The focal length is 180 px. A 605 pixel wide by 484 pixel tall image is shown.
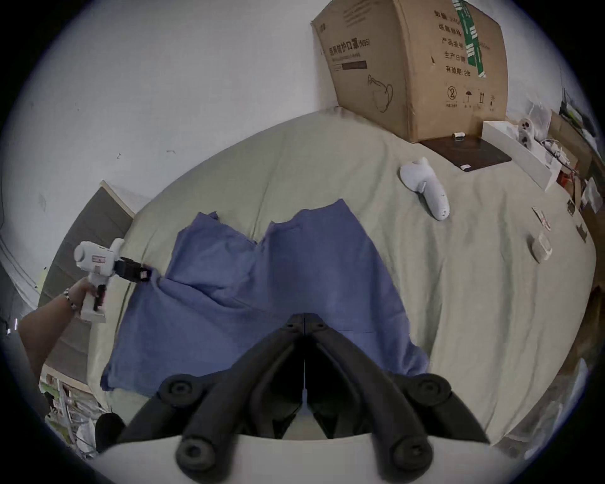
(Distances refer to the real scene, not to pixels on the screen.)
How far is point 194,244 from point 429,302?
0.385m

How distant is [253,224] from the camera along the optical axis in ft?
1.088

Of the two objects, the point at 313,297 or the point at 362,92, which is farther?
the point at 362,92

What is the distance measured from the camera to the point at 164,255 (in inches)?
15.25

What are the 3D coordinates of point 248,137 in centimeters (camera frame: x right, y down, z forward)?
(-27.8, -53.6, 78.9)

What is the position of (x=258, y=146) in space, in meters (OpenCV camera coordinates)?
(-0.171, -0.374, 0.621)

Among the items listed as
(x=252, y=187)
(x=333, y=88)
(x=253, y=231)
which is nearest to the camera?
(x=253, y=231)

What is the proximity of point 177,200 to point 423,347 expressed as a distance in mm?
829

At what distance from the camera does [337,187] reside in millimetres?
323

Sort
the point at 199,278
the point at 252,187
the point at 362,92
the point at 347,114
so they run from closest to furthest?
the point at 199,278
the point at 252,187
the point at 362,92
the point at 347,114

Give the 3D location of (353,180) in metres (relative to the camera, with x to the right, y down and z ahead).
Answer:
(0.097, -0.119, 0.321)

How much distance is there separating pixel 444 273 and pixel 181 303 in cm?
39.7

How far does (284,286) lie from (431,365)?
0.661 feet

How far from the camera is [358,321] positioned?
0.595 ft

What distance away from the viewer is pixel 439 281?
0.556 ft

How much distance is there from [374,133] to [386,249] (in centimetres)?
39.5

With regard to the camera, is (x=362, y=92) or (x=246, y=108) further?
(x=246, y=108)

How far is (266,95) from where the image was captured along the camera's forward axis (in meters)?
0.659

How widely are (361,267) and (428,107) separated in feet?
1.440

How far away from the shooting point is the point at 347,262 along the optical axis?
0.751 feet

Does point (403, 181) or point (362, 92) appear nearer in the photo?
point (403, 181)

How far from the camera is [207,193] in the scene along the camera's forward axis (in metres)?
0.503

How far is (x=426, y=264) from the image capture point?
188 millimetres
